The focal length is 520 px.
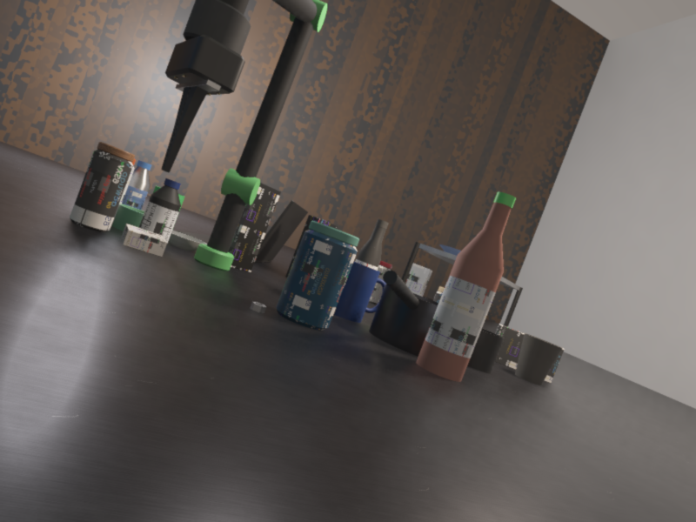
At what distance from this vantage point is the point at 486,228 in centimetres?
82.1

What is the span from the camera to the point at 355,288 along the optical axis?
1.032 metres

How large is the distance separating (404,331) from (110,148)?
24.10 inches

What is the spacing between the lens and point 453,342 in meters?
0.797

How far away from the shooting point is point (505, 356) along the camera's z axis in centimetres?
129.6

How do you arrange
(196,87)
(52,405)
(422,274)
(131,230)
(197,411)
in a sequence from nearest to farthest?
(52,405) < (197,411) < (196,87) < (131,230) < (422,274)

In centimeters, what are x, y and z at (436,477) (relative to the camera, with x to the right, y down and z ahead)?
(6.4, 15.6, 37.7)

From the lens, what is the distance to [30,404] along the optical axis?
10.42 inches

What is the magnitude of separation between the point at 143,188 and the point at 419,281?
0.863m

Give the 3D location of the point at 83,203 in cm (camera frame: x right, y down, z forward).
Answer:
(-46.9, -10.2, 92.2)

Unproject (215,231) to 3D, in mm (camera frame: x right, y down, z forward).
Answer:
(-268, -59, 1054)

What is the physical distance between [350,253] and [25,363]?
0.521 m

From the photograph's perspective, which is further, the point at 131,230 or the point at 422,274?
the point at 422,274

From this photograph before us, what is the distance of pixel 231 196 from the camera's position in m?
1.050

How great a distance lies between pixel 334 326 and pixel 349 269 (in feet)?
0.437

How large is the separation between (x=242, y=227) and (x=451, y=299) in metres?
0.547

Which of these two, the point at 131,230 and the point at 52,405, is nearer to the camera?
the point at 52,405

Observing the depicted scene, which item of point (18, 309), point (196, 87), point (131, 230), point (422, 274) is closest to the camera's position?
point (18, 309)

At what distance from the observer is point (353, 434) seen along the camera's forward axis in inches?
15.75

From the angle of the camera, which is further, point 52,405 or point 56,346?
point 56,346

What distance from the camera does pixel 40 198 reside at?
43.19 inches

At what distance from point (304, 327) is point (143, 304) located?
0.274 meters

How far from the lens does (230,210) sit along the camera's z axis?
105.0 centimetres
